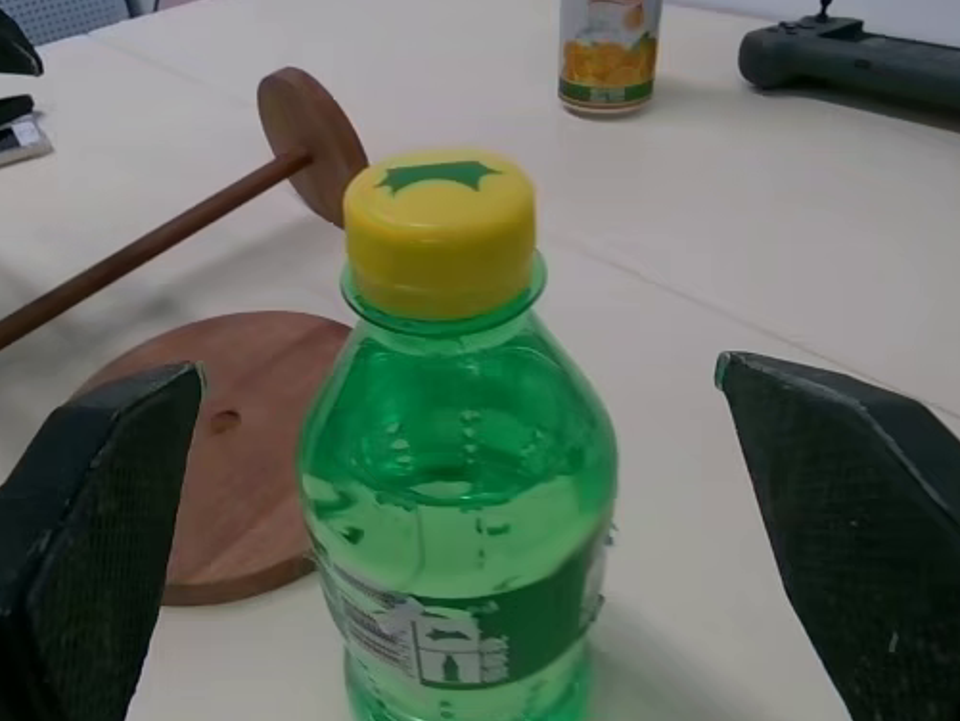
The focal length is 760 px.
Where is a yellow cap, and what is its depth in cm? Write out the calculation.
Position in the image: (439, 223)
Edges: (347, 234), (533, 234)
Size in the image = 533 - 347 = 186 px
Physical size ≈ 2.8 cm
Depth = focal length × physical size / size in the image = 760 × 2.8 / 186 = 11.4 cm
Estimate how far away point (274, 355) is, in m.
0.312
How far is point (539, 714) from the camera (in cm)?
16.8
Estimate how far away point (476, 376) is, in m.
0.124
